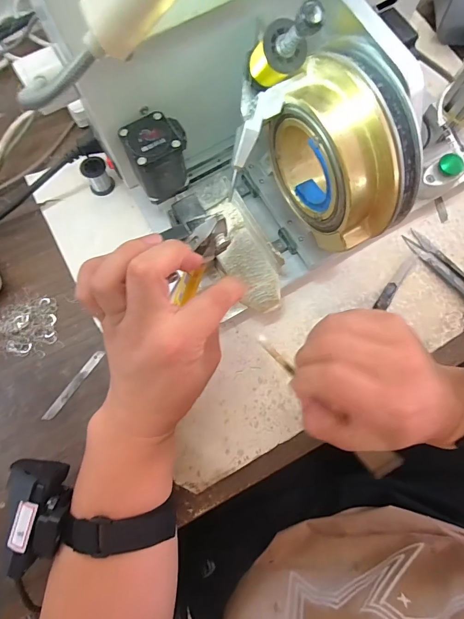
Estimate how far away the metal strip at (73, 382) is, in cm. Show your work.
Endpoints: (102, 351), (45, 420)
True size: about 8.8 cm
Size in the image = sqrt((102 - 45)^2 + (420 - 351)^2) = 89 px
Focal length: about 360 px
Distance = focal length * true size / size in the image = 360 * 8.8 / 89 = 35.6 cm
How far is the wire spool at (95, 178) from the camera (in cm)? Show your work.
Endpoints: (88, 157), (107, 195)
True size: about 4.6 cm
Size in the image = sqrt((107 - 88)^2 + (195 - 157)^2) = 42 px
Distance = focal length * true size / size in the image = 360 * 4.6 / 42 = 39.4 cm
